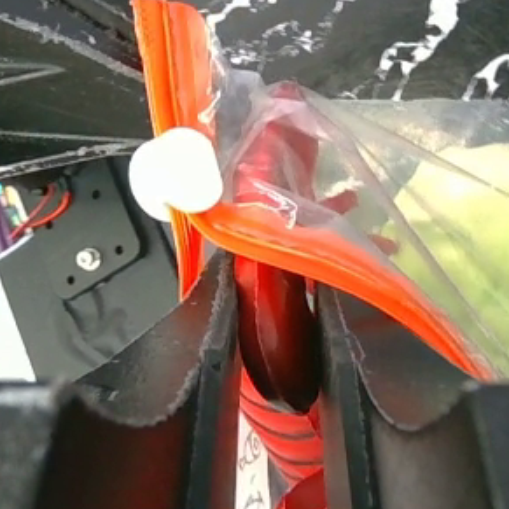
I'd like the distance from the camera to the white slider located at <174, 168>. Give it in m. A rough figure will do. 0.12 m
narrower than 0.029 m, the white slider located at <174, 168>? Yes
